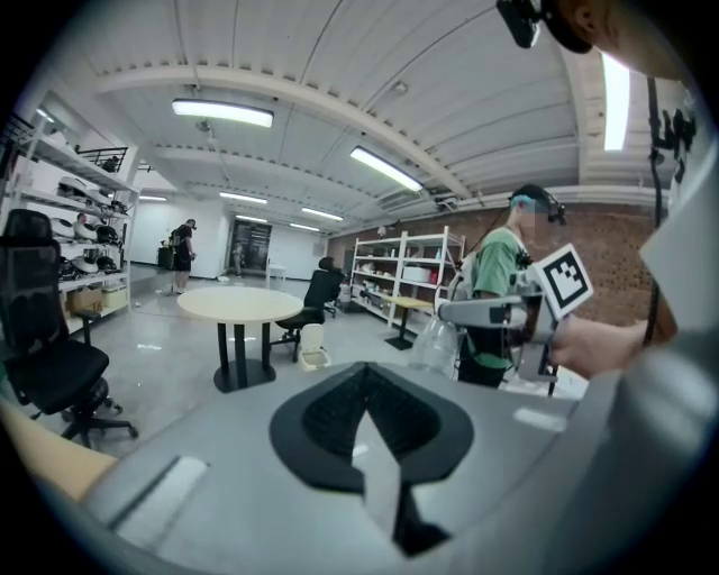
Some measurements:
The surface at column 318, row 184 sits 3.02 meters from the camera.
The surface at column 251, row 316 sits 0.85 meters from the camera.
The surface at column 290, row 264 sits 5.84 meters from the camera.
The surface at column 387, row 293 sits 3.76 meters from the camera.
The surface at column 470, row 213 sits 2.61 meters from the camera.
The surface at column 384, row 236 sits 4.58 meters from the camera.
